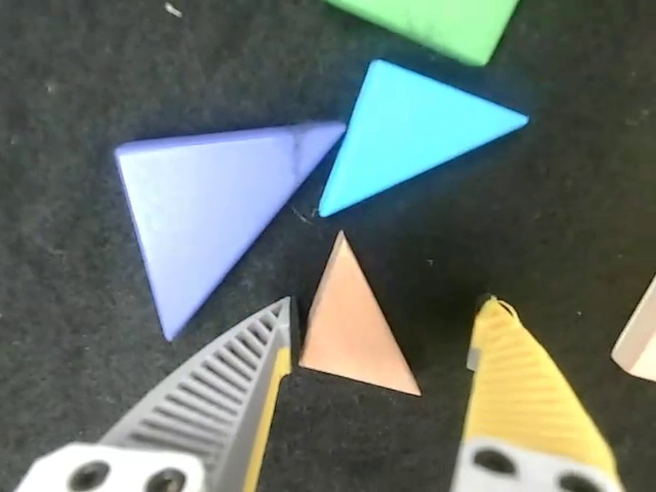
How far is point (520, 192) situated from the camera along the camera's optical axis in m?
0.11

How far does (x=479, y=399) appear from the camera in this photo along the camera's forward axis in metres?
0.09

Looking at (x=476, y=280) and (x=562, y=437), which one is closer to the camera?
(x=562, y=437)

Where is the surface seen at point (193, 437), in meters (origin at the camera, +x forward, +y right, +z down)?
(0.080, -0.021, 0.034)

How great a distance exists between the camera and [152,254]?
0.335 feet

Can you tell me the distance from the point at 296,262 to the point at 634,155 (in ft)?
0.27

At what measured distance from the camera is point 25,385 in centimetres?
12.5

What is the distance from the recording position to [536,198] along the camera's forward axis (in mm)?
109

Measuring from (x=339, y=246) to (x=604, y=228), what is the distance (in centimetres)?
6.3

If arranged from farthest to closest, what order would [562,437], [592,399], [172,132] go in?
[592,399], [172,132], [562,437]

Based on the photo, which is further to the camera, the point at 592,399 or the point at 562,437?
the point at 592,399

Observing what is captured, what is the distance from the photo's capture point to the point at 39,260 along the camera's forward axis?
11.2cm

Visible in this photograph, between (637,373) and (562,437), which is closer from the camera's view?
(562,437)

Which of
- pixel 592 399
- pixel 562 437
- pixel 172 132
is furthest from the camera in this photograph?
pixel 592 399

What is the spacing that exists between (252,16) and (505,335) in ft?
0.29

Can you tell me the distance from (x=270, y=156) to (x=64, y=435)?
0.10 meters

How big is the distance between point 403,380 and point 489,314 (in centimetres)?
2.9

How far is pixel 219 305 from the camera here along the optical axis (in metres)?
0.12

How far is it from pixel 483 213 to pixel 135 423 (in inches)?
3.35

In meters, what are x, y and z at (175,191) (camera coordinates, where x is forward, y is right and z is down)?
(0.097, -0.029, -0.010)

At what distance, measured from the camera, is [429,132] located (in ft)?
0.31

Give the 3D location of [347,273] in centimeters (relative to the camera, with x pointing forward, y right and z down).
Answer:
(11.2, 0.7, 0.8)

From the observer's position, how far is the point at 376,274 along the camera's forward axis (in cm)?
11.5
